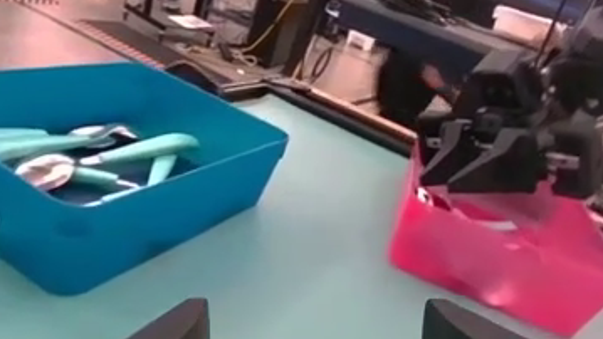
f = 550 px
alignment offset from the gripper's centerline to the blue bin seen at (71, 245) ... 11.9 cm left, then 5.6 cm down.
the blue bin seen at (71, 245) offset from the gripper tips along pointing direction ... 17.9 cm.
